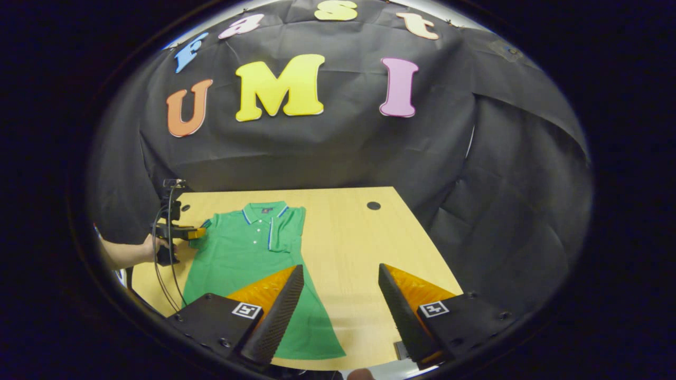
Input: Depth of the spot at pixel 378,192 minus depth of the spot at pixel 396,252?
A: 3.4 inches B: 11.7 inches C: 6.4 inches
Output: B
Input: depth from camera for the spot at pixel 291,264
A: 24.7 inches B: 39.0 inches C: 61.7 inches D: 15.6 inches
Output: D
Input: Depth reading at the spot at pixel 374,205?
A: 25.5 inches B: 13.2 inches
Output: A
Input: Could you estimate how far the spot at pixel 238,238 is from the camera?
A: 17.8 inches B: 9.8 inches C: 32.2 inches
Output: A
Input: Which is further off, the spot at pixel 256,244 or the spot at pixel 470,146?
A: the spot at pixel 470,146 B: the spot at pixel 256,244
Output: A
